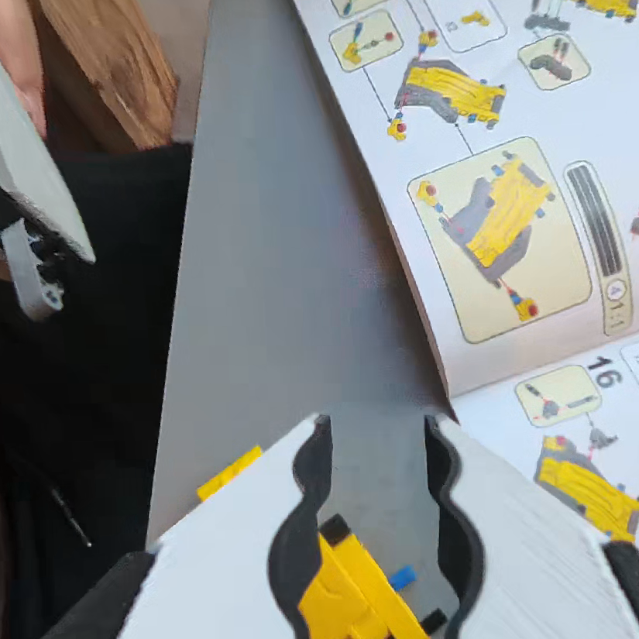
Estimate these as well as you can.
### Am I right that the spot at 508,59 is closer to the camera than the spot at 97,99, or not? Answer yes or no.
Yes

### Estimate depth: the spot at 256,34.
254 millimetres

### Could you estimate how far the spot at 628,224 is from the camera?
179 millimetres

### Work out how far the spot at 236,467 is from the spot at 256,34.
153 millimetres

